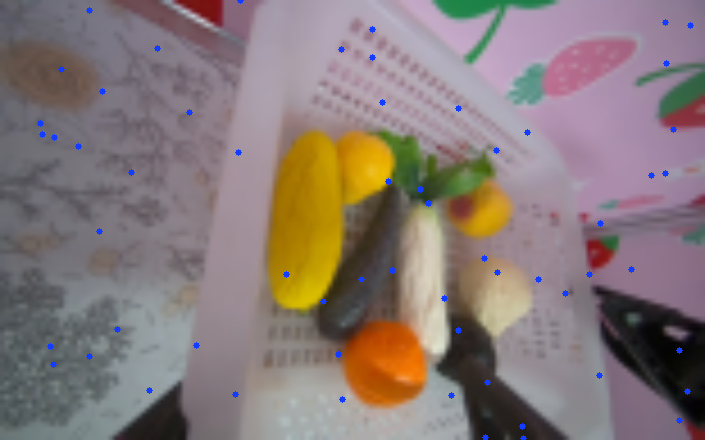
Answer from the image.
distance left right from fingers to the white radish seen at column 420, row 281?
right 6.4 cm

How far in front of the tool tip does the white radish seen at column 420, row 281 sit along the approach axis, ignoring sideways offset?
9.7 cm

